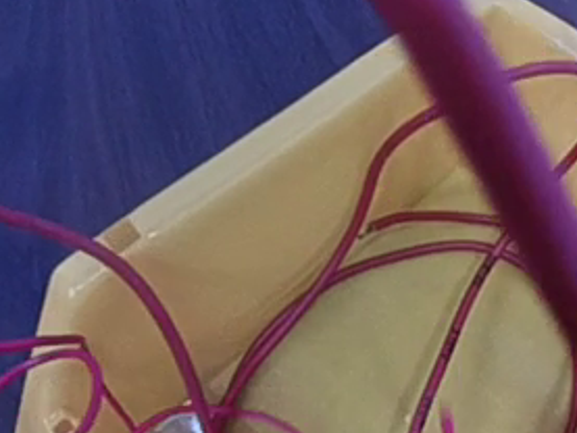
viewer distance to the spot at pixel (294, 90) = 11 inches.
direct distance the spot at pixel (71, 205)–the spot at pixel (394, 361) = 5 inches.
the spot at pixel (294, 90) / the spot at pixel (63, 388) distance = 6 inches.
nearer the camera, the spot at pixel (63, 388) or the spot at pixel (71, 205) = The spot at pixel (63, 388).
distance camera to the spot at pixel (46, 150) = 10 inches.
